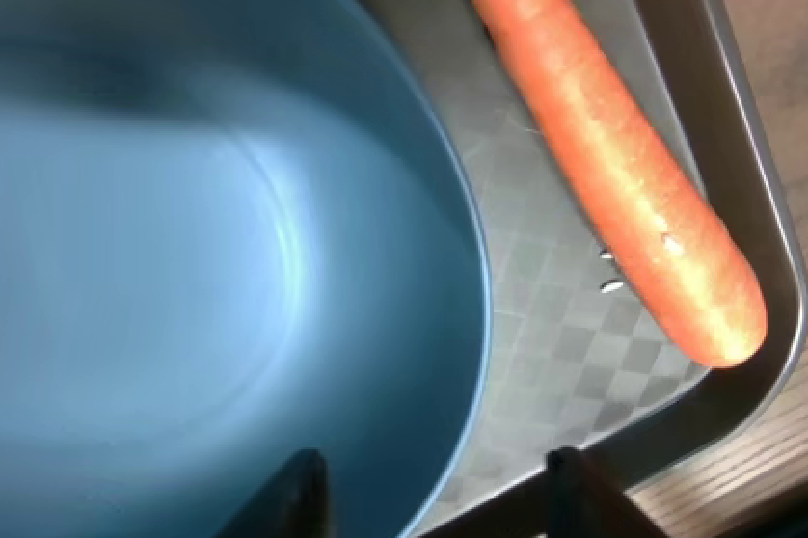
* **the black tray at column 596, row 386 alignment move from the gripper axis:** right by 5 centimetres and down by 6 centimetres
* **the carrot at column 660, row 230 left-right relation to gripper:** right
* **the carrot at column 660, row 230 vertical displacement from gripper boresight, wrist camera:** up by 1 centimetre
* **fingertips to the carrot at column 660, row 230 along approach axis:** 7 centimetres
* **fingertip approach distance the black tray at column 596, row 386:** 10 centimetres
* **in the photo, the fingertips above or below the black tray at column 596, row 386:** below
